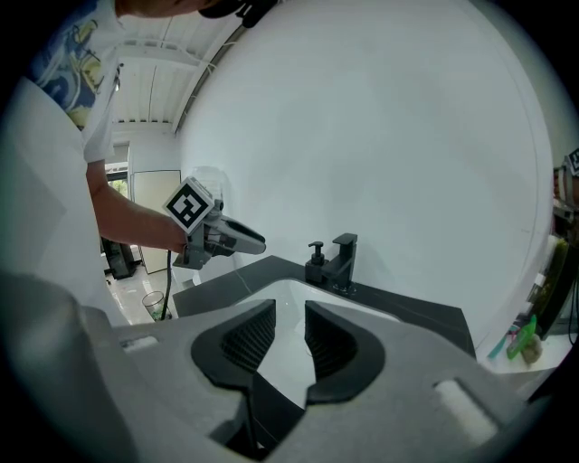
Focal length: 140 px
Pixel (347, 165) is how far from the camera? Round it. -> Approx. 39 centimeters
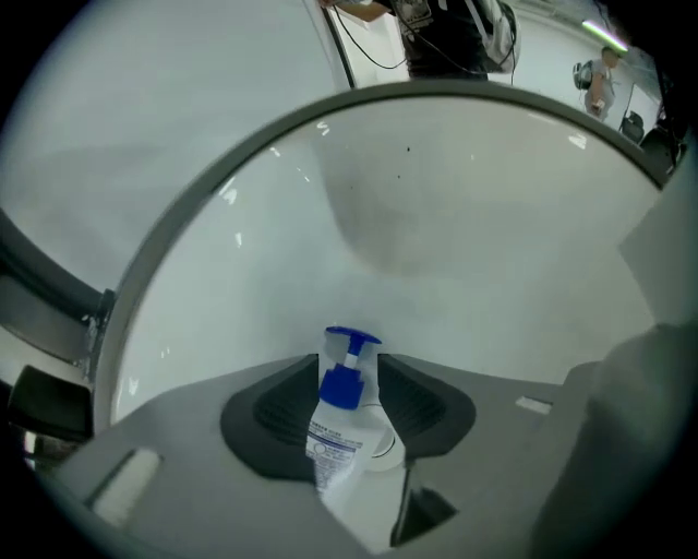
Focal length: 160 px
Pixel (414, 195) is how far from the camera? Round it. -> Approx. 11 centimeters
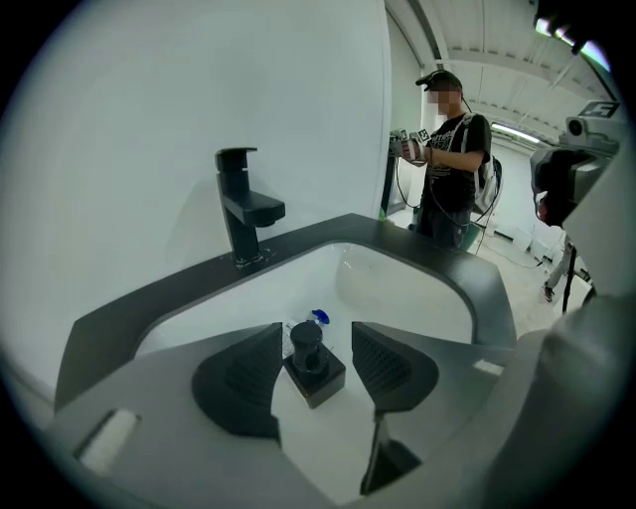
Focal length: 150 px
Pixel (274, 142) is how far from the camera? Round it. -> Approx. 25 centimeters
